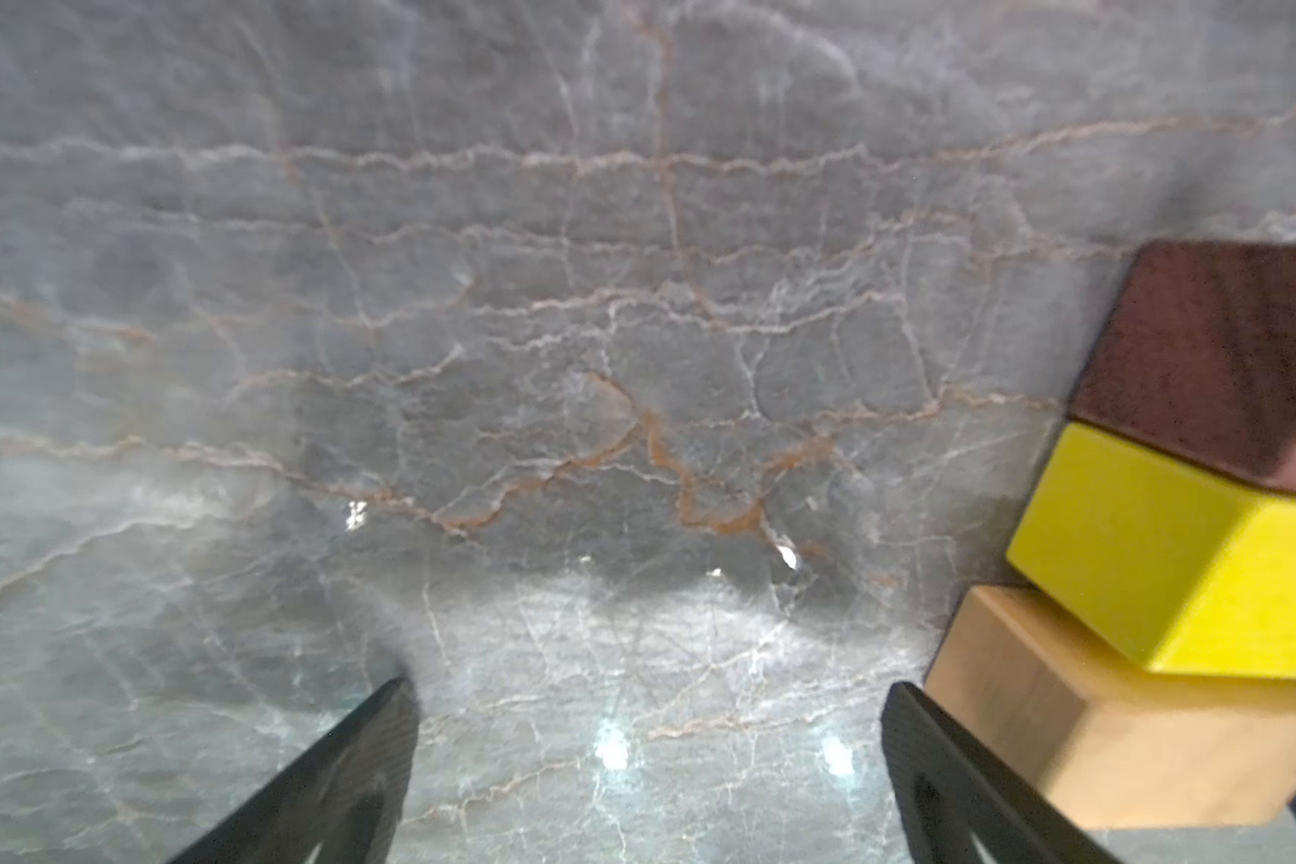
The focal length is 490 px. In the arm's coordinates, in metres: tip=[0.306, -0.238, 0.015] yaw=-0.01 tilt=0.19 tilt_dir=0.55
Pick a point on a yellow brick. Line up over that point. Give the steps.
Yellow brick: pixel (1180, 558)
Spot straight below the gripper: (639, 689)
Offset right in the picture ≈ 0.079 m
Offset up in the picture ≈ 0.038 m
Picture right, in the arm's axes = (cos(yaw), sin(yaw)) = (cos(-0.01), sin(-0.01)) = (1.000, -0.010)
Picture up, in the arm's axes = (-sin(yaw), cos(yaw)) = (0.010, 1.000)
Move = offset right × picture right + offset up × picture up = 0.079 × (1.000, -0.010) + 0.038 × (0.010, 1.000) = (0.079, 0.037) m
New position = tip + move = (0.306, -0.238) + (0.079, 0.037) = (0.385, -0.201) m
Distance to move = √(0.079² + 0.037²) = 0.087 m
Already lined up (within 0.02 m)? 0.087 ≥ 0.02, so no
